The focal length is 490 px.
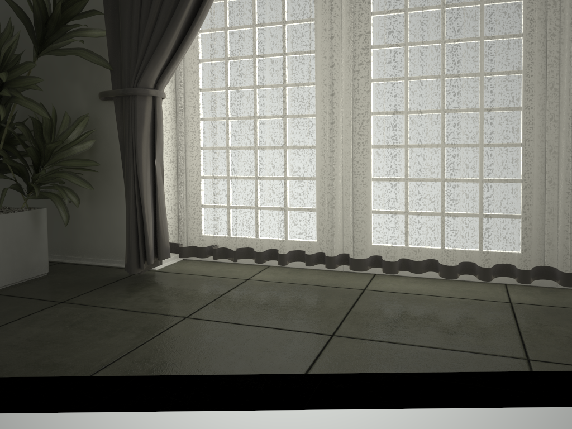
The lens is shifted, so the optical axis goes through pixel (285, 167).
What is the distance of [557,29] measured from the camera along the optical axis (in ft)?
6.52

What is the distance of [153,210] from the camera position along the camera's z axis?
238cm

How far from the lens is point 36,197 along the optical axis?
2.59 meters

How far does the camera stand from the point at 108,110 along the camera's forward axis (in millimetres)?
2774

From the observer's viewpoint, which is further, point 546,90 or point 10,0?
point 10,0

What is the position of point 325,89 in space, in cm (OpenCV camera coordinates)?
(19, -37, 231)

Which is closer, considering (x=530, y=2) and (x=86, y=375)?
(x=86, y=375)

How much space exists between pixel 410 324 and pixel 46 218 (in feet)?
6.27

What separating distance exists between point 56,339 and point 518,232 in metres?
1.80

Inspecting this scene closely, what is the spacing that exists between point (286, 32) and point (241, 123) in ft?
1.60

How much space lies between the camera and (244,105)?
2443 mm

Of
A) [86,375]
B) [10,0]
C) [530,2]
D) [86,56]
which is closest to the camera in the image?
[86,375]

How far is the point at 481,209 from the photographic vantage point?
204cm

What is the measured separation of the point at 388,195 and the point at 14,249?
181 cm

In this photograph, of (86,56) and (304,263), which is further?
(304,263)

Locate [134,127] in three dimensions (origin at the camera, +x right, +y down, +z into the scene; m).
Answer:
(-0.71, -0.19, 2.32)

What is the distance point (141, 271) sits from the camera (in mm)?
2364

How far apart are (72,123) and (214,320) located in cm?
161

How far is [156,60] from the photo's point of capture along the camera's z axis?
2293 mm

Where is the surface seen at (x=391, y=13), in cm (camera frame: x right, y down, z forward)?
(46, -67, 213)

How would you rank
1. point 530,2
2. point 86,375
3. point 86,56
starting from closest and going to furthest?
1. point 86,375
2. point 530,2
3. point 86,56

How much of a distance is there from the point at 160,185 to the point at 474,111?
4.88 feet

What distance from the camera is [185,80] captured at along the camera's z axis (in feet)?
8.21
